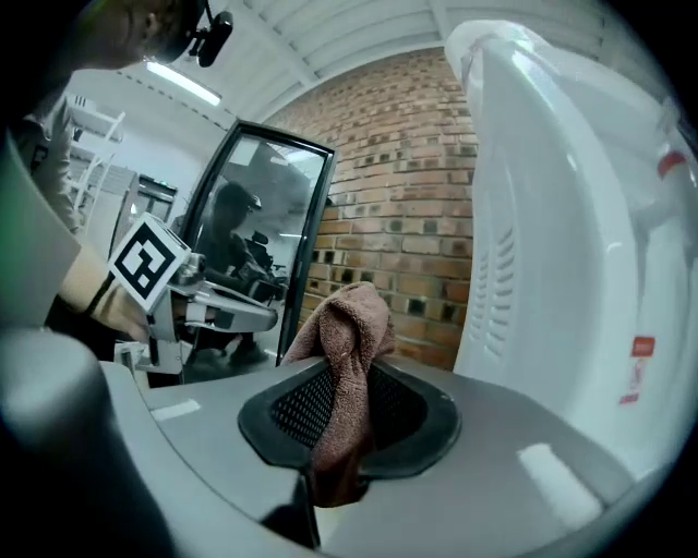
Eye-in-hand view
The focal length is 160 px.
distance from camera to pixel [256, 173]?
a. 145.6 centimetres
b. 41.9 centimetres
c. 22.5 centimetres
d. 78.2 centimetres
b.
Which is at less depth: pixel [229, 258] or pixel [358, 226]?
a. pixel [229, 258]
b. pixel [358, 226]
a.
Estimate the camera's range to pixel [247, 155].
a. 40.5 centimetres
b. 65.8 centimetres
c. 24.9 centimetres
a.
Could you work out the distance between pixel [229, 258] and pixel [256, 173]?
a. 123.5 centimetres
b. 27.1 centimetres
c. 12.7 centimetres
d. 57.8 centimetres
b.
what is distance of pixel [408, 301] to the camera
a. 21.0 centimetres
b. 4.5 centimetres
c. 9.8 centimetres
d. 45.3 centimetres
d.
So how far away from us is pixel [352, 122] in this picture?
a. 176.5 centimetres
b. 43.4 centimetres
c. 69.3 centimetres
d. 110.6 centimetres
c.
